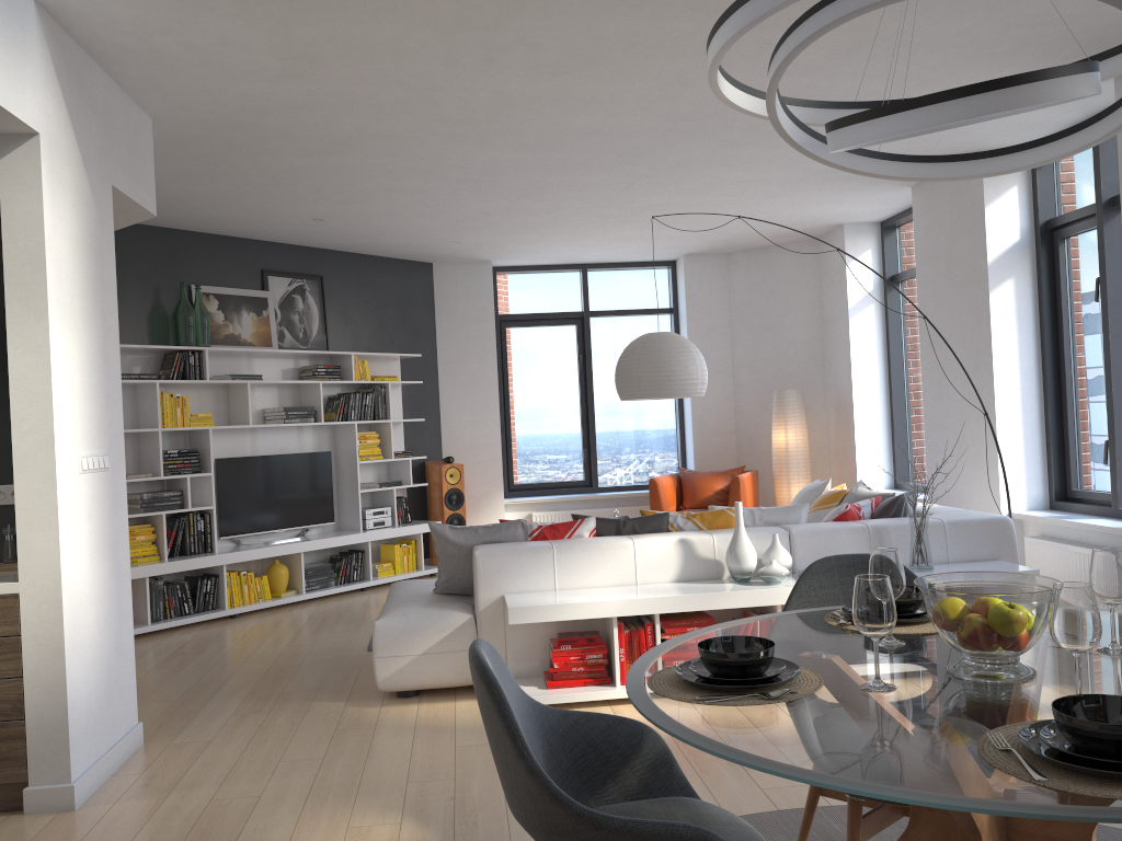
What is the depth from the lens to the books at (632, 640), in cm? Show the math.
Edges: (629, 618), (633, 662)
True size across the view ≈ 21.7 cm
Apparent size = √((633 - 629)² + (662 - 618)²) = 44 px
Focal length ≈ 970 px
Depth = focal length × true size / apparent size = 970 × 21.7 / 44 = 478.4 cm
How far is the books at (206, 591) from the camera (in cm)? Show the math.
Edges: (208, 574), (204, 611)
True size across the view ≈ 28.4 cm
Apparent size = √((208 - 204)² + (611 - 574)²) = 37 px
Depth = focal length × true size / apparent size = 970 × 28.4 / 37 = 744.5 cm
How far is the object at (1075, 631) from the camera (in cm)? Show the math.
Edges: (1076, 582), (1076, 692)
True size across the view ≈ 19.6 cm
Apparent size = 692 - 582 = 110 px
Depth = focal length × true size / apparent size = 970 × 19.6 / 110 = 172.8 cm
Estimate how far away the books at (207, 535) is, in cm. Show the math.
Edges: (206, 513), (208, 553)
True size across the view ≈ 31.2 cm
Apparent size = √((208 - 206)² + (553 - 513)²) = 40 px
Depth = focal length × true size / apparent size = 970 × 31.2 / 40 = 756.6 cm
